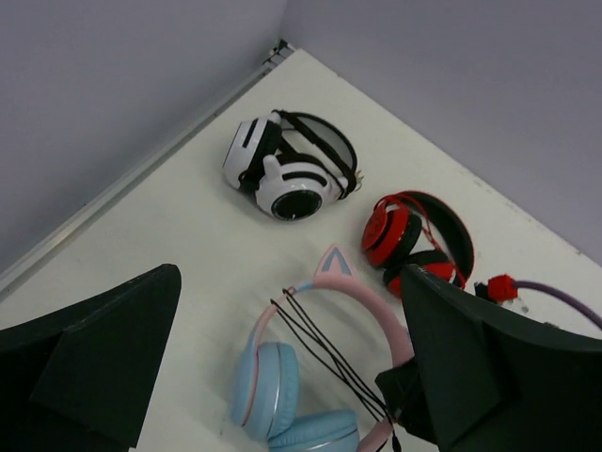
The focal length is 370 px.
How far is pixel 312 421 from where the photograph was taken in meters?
0.331

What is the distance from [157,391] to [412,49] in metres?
0.599

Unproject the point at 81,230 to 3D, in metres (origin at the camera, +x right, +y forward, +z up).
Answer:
(-0.262, 0.429, 0.001)

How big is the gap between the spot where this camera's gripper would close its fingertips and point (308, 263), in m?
0.347

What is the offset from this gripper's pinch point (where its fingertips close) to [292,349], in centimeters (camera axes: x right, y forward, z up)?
(-0.5, 20.3, -9.8)

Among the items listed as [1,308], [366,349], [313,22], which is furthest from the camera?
[313,22]

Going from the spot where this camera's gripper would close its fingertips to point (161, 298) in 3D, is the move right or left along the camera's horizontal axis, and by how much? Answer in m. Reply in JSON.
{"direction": "left", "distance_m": 0.045}

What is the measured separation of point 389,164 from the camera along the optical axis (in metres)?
0.623

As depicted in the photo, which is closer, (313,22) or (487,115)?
(487,115)

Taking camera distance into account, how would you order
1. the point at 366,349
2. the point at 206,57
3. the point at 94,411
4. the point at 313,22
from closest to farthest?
the point at 94,411, the point at 366,349, the point at 206,57, the point at 313,22

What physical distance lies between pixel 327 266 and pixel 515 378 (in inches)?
13.35

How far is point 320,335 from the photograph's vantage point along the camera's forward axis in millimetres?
458

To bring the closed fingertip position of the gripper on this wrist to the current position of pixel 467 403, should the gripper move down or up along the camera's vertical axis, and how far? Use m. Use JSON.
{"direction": "down", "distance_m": 0.026}

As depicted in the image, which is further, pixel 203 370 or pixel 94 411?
pixel 203 370

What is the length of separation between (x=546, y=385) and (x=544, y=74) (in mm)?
601

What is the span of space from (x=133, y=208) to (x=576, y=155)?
657 millimetres

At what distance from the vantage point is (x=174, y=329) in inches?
16.16

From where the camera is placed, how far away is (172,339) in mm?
405

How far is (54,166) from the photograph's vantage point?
387 mm

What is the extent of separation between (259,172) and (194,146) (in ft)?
0.453

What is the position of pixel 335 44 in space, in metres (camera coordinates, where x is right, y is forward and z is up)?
(0.056, 0.647, 0.330)

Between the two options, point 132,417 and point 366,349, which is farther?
point 366,349

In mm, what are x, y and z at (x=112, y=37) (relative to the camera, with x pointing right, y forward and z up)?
(-184, 349, 186)

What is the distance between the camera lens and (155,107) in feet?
1.589

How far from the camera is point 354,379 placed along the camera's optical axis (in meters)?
0.440

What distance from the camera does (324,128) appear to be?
57.7 cm

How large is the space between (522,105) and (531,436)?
24.28 inches
